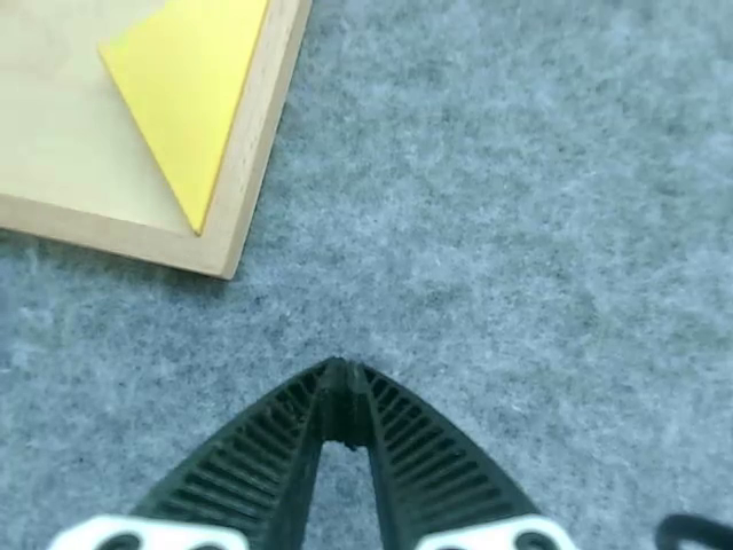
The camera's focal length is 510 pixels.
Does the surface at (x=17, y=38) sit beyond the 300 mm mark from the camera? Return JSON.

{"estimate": false}

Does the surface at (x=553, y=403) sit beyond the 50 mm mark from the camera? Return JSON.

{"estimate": true}

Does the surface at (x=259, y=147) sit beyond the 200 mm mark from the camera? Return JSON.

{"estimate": false}

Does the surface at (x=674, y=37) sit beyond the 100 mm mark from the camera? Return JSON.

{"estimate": true}

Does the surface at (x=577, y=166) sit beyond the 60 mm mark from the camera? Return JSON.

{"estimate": true}

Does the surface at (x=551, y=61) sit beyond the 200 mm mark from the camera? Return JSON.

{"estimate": false}

